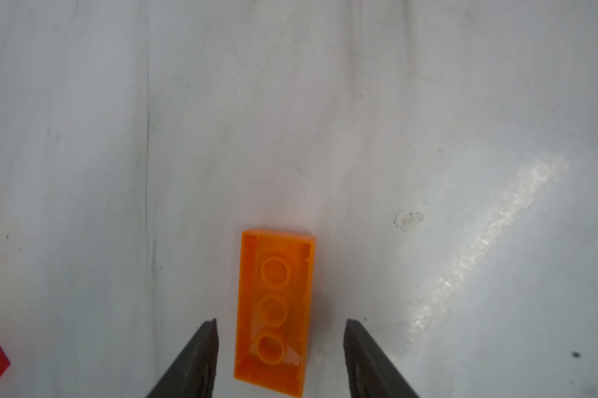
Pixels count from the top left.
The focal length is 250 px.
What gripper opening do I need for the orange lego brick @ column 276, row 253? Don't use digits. three centimetres
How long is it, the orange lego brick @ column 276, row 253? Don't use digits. six centimetres
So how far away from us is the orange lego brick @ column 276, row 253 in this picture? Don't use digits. eleven centimetres
